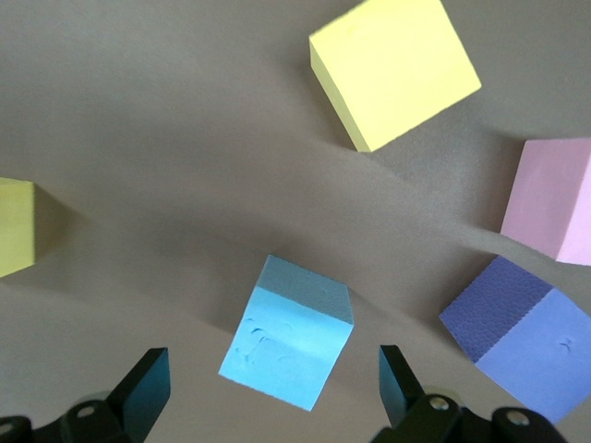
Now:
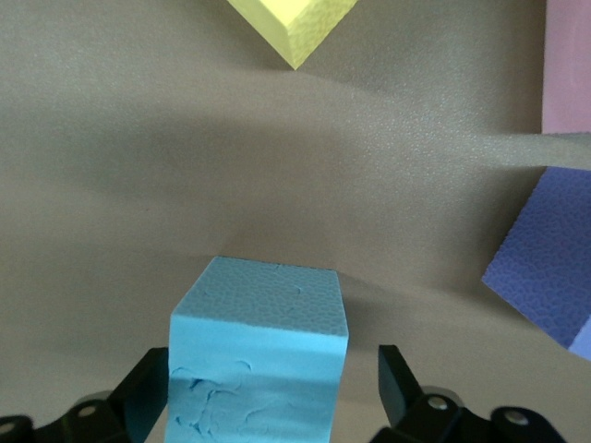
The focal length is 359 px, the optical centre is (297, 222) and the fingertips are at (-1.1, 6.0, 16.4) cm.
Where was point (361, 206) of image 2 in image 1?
[375, 247]
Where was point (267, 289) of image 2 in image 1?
[305, 285]
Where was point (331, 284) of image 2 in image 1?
[344, 293]
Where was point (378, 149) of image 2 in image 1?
[395, 214]
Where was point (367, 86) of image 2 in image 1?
[400, 174]
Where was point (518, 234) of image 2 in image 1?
[469, 293]
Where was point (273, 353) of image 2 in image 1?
[307, 323]
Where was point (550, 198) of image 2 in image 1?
[493, 276]
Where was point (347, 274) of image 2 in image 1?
[353, 289]
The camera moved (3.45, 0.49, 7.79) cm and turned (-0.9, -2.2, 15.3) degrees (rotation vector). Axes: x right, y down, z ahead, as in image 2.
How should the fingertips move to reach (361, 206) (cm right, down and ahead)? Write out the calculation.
Same point in image 1: (375, 247)
Lens distortion: small
Without the rotation = (375, 247) rotated by (0.9, 2.2, -15.3) degrees = (392, 218)
Parallax in x = 392 - 361 = 31 px
Pixels from centre = 392 - 297 = 95 px
Depth = (focal length · move right - pixels from centre · move ahead) / parallax = (359 · 3.45 - 95 · 7.79) / 31 = (1238.55 - 740.05) / 31 = 498.5 / 31 = 16.1 cm
Right of the camera = (x - centre x) · depth / focal length = (361 - 297) · 16.1 / 359 = 2.9 cm
Down from the camera = (y - centre y) · depth / focal length = (206 - 222) · 16.1 / 359 = -0.7 cm
Offset = (right, down, depth) - fingertips = (2.9, -0.7, 16.1) - (-1.1, 6.0, 16.4) = (4.0, -6.7, -0.3) cm
Between the fingers? no
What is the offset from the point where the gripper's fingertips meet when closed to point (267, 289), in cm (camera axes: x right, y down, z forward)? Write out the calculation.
Same point in image 1: (305, 285)
Lens distortion: small
Without the rotation = (305, 285) rotated by (0.9, 2.2, -15.3) degrees = (334, 273)
Parallax in x = 334 - 267 = 67 px
Pixels from centre = 334 - 297 = 37 px
Depth = (focal length · move right - pixels from centre · move ahead) / parallax = (359 · 3.45 - 37 · 7.79) / 67 = (1238.55 - 288.23) / 67 = 950.32 / 67 = 14.2 cm
Right of the camera = (x - centre x) · depth / focal length = (267 - 297) · 14.2 / 359 = -1.2 cm
Down from the camera = (y - centre y) · depth / focal length = (289 - 222) · 14.2 / 359 = 2.7 cm
Offset = (right, down, depth) - fingertips = (-1.2, 2.7, 14.2) - (-1.1, 6.0, 16.4) = (-0.1, -3.3, -2.2) cm
Between the fingers? no
